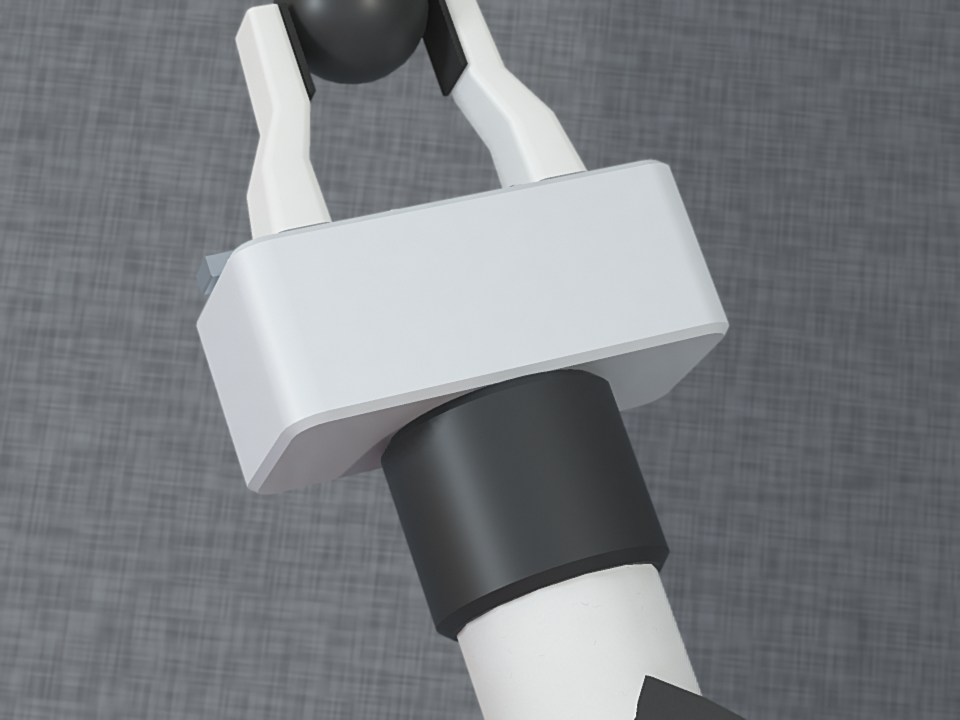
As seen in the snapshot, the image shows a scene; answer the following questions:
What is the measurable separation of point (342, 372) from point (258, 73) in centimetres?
9.6

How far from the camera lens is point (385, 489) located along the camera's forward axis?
157.1cm

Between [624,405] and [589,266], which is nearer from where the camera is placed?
[589,266]

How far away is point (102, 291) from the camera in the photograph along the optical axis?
63.55 inches

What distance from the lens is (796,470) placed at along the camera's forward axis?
1578 mm

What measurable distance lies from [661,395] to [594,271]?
0.06m

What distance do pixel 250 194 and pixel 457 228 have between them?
2.34 inches

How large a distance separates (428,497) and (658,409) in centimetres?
98.2

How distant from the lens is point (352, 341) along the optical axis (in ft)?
1.99

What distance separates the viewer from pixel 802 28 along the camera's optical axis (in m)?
1.68

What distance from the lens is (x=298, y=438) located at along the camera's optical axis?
0.60m

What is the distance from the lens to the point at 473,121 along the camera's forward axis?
0.68m

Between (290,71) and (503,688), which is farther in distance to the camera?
(290,71)

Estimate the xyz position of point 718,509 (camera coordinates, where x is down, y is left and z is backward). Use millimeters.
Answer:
(93, -148, -1568)

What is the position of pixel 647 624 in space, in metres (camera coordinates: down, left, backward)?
(0.063, -0.040, -0.607)

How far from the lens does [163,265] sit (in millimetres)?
1621

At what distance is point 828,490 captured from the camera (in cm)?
157.3

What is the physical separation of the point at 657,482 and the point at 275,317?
986 mm

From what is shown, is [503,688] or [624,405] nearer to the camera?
[503,688]

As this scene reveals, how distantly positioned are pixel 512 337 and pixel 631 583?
0.07 metres

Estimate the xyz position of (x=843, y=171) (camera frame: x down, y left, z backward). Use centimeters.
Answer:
(-12.3, -23.7, -164.7)
